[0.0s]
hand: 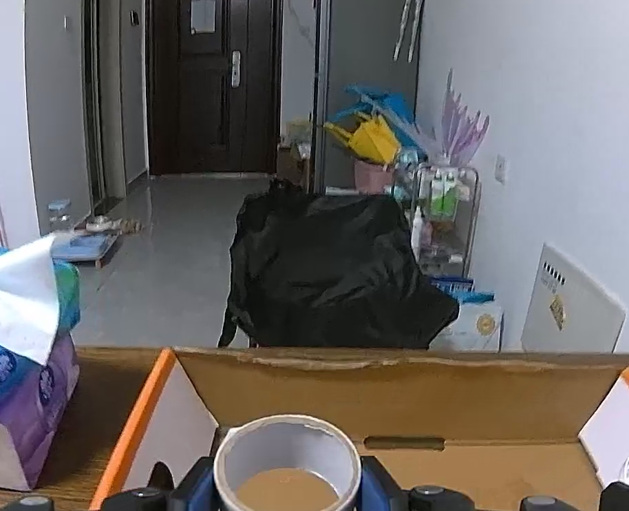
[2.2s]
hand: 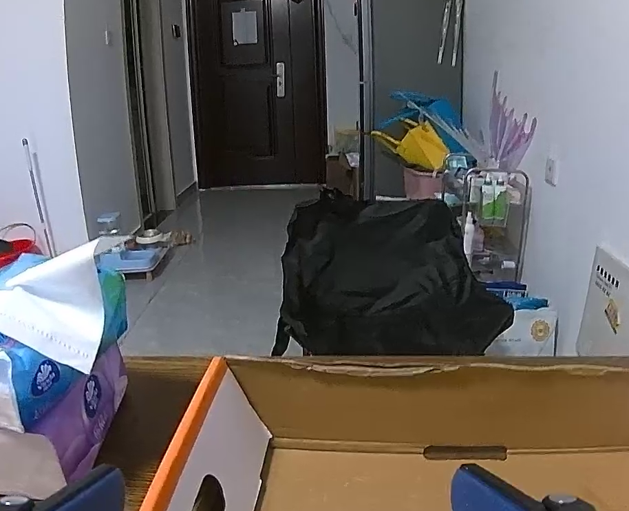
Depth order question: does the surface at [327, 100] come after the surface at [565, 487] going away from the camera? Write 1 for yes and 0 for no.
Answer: 1
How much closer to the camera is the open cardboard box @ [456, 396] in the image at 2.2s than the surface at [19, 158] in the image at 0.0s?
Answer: 1.95 m.
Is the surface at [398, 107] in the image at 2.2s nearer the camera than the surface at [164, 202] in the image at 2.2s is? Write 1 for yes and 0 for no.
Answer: 1
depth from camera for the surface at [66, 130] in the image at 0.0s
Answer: 2.76 m.
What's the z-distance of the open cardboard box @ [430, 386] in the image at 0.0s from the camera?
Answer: 0.33 m.
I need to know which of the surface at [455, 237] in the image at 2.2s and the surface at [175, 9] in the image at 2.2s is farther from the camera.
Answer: The surface at [175, 9] in the image at 2.2s.
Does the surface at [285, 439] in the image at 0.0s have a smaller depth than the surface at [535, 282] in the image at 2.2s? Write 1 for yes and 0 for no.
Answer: 1
